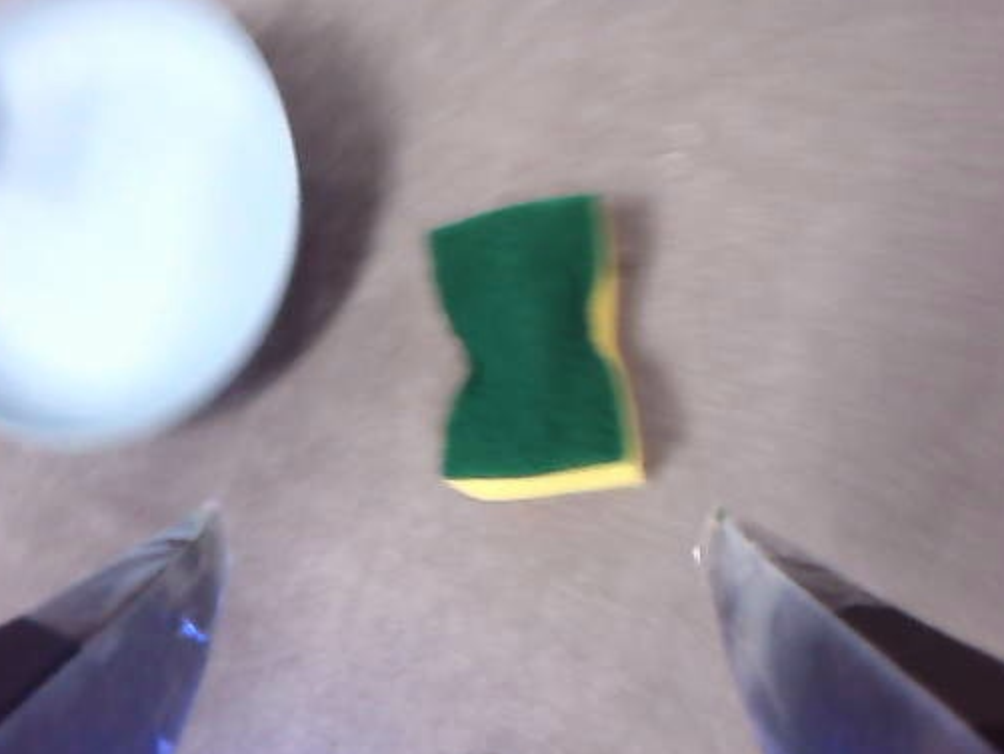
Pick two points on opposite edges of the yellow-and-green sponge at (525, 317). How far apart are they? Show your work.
Real size ≈ 10.5 cm
Endpoints: (512, 207), (547, 497)
Apparent size = √((547 − 512)² + (497 − 207)²) = 292 px
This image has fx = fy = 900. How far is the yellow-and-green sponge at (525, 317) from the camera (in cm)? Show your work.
Distance from the camera = focal length × real size / apparent size = 900 × 10.5 / 292 = 32.4 cm
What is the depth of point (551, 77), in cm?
38.2
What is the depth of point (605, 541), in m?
0.318
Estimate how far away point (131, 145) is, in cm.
44.7
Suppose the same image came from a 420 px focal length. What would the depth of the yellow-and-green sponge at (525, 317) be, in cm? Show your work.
Distance from the camera = focal length × real size / apparent size = 420 × 10.5 / 292 = 15.1 cm
